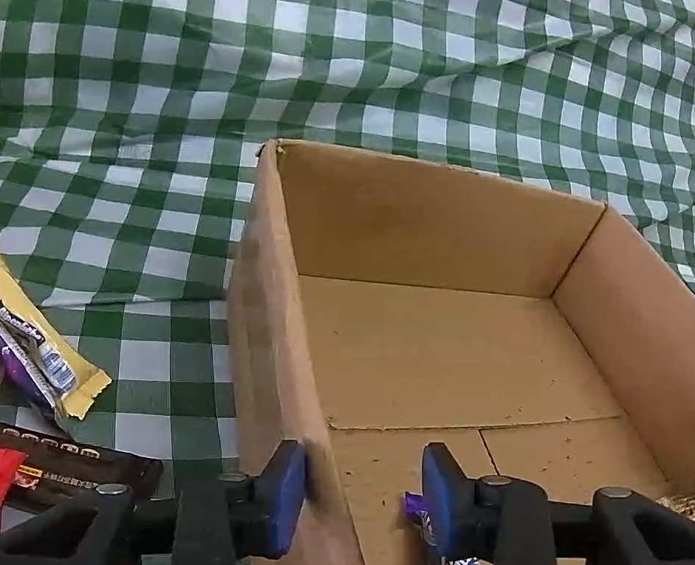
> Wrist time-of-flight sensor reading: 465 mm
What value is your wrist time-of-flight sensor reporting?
465 mm
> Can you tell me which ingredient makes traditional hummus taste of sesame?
Tahini
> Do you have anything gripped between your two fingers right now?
No, nothing appears gripped
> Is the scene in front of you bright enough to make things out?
Yes, the scene is lit well enough to see things clearly, though the image is a little soft.
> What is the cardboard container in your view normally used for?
It is normally used for storing or shipping things.
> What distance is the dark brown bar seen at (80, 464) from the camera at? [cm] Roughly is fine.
25
